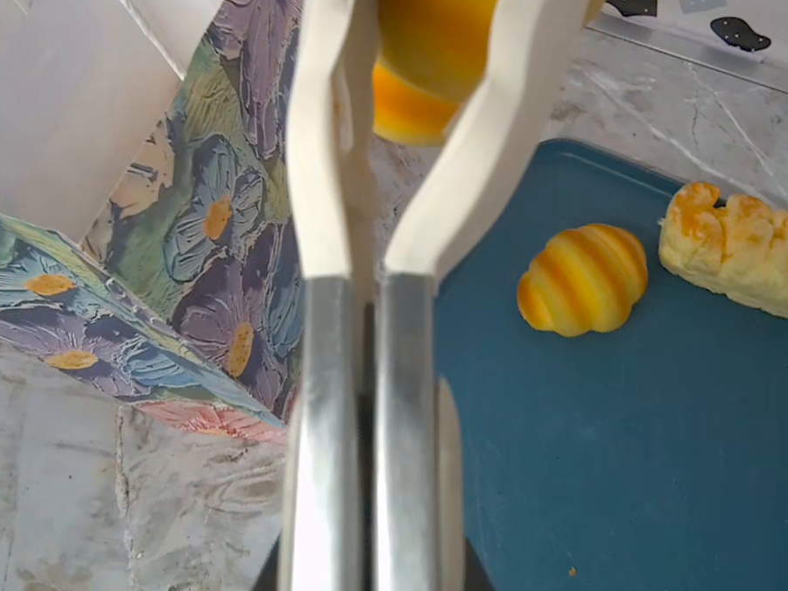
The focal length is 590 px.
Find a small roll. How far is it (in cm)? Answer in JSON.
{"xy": [584, 280], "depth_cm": 38.4}
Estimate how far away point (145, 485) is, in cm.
42.4
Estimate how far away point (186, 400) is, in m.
0.371
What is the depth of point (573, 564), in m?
0.346
